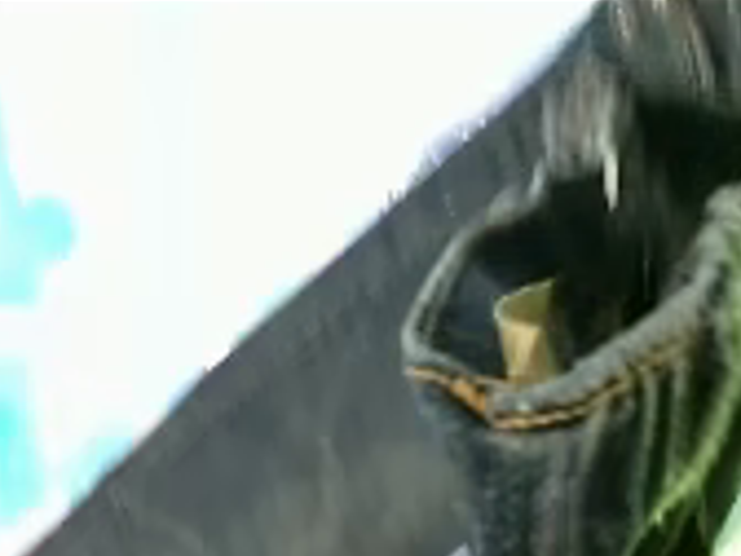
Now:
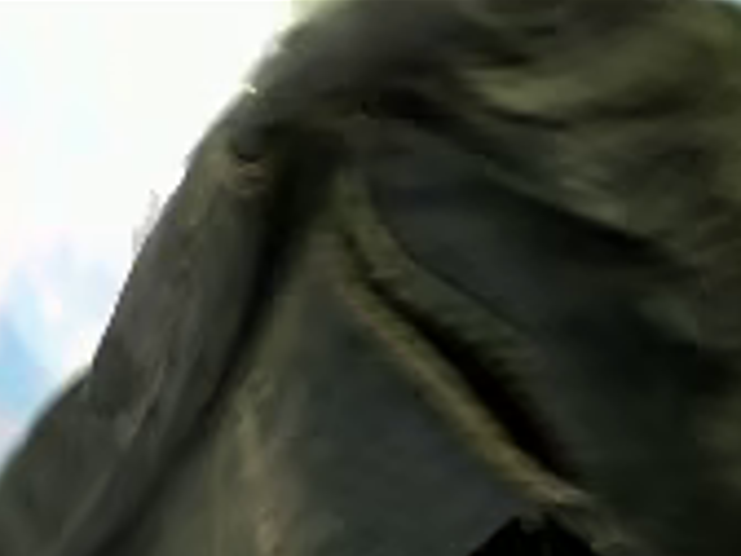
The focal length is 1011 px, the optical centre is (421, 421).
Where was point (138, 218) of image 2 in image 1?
[524, 47]
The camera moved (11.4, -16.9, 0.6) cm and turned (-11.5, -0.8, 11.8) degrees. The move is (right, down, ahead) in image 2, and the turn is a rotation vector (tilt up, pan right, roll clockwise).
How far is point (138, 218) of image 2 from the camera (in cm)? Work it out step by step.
In image 1: (524, 47)
Lens distortion: small
With the camera's turn undone = (524, 47) rotated by (11.5, 0.8, -11.8) degrees = (440, -222)
Disparity in y = -222 - 218 = -440 px
Pixels from centre = -222 - 421 = -643 px
Depth = (focal length * move down - pixels from centre * move ahead) / disparity = (1011 * (-16.9) - (-643) * 0.6) / (-440) = (-17085.9 - (-385.8)) / (-440) = -16700.1 / (-440) = 38.0 cm
